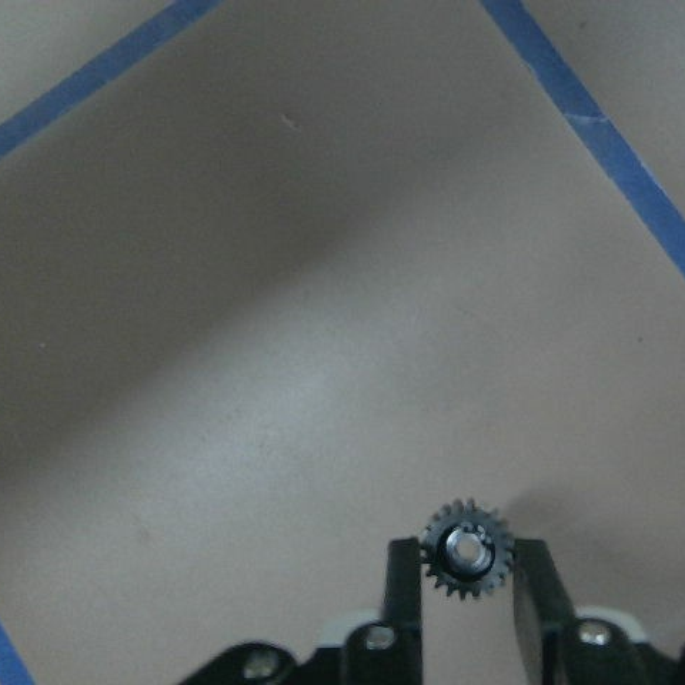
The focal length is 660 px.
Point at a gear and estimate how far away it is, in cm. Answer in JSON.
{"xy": [467, 543], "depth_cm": 16.0}
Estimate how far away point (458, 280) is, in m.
0.199
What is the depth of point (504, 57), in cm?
20.2
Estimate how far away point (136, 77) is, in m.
0.213
